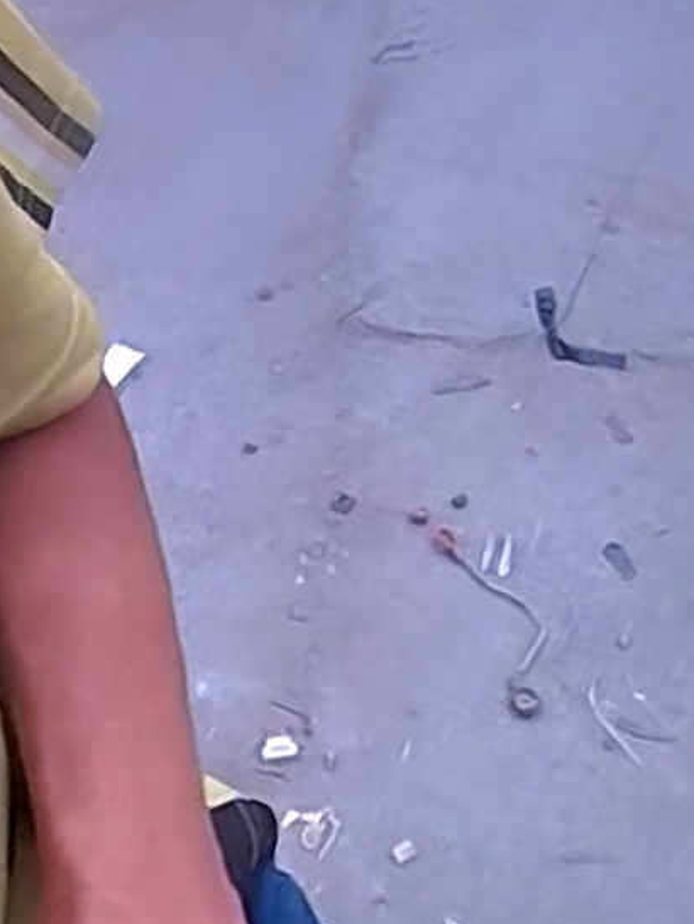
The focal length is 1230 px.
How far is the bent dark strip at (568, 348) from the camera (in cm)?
118.9
